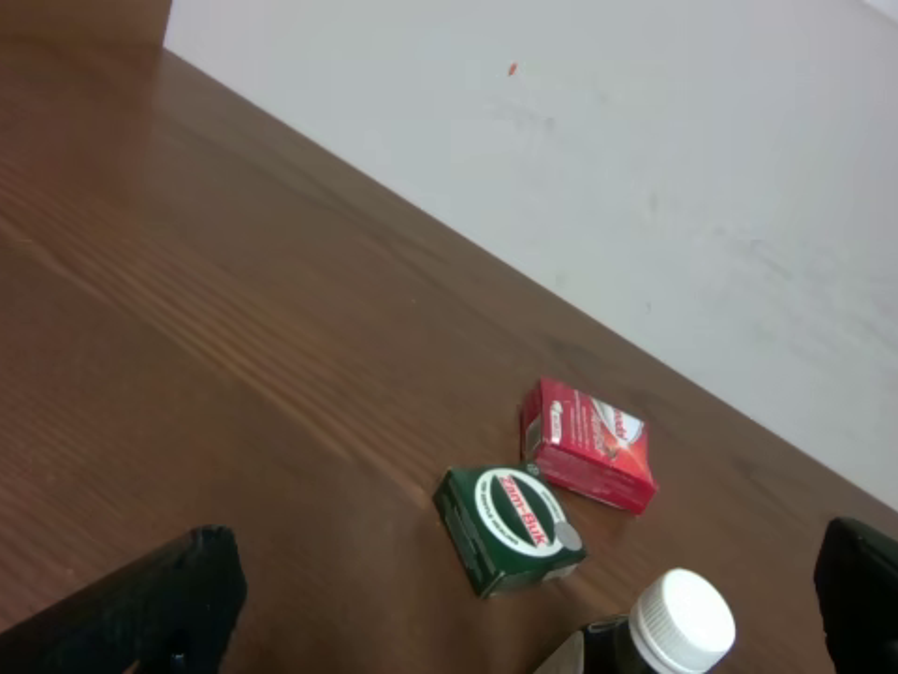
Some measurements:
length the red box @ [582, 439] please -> 3.6 inches
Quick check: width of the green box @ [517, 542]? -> 2.4 inches
